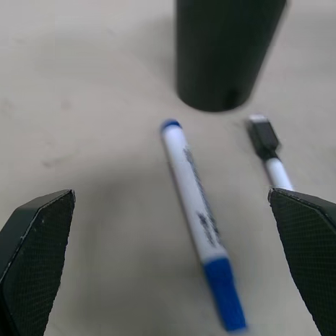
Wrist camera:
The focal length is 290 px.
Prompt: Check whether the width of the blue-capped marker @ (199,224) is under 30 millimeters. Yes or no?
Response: Yes.

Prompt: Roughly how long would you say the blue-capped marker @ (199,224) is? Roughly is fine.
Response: 121 millimeters.

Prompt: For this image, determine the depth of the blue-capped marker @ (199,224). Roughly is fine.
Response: 143 millimeters.

